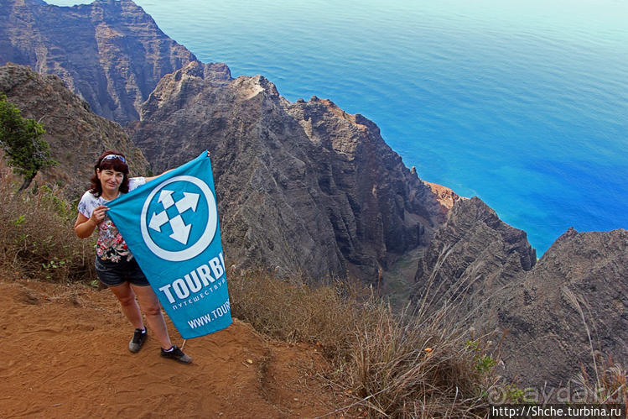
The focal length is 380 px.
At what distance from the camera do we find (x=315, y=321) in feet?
17.0

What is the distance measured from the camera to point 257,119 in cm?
2670

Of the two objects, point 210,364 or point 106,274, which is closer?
point 106,274

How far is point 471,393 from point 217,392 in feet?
8.18

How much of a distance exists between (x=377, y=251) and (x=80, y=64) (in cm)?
6042

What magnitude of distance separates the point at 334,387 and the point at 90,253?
13.4 feet

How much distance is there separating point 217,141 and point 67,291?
82.6ft

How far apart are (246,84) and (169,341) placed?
1222 inches

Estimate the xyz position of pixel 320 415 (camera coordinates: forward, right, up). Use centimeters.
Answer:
(372, 7, -202)

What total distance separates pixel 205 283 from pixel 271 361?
1524 mm

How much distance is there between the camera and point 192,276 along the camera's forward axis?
347cm

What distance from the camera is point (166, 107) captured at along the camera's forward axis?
109 feet

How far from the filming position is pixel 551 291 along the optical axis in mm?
13969

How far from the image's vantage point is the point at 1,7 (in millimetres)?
61219

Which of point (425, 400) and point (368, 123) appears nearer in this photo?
point (425, 400)

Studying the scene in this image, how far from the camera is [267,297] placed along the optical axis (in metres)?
5.85

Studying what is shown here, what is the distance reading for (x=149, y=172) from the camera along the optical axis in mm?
22500

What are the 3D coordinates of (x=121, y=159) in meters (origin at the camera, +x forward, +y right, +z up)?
(3.47, -1.77, 0.46)

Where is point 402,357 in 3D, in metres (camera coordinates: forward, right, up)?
(3.79, 0.88, -1.48)

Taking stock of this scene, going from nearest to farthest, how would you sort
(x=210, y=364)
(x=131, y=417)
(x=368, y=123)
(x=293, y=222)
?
(x=131, y=417), (x=210, y=364), (x=293, y=222), (x=368, y=123)

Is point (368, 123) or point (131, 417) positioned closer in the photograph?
point (131, 417)

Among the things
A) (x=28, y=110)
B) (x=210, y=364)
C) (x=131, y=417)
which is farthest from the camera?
(x=28, y=110)

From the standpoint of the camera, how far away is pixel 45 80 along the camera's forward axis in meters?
15.4
